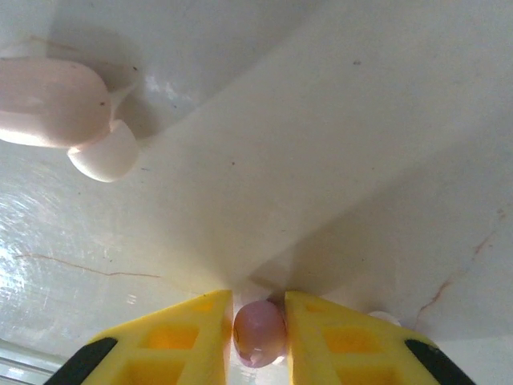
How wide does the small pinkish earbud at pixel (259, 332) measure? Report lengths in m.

0.014 metres.

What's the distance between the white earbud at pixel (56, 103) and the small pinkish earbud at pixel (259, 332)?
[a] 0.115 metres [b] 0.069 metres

b

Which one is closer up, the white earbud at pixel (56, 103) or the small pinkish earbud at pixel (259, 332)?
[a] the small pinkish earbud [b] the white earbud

b

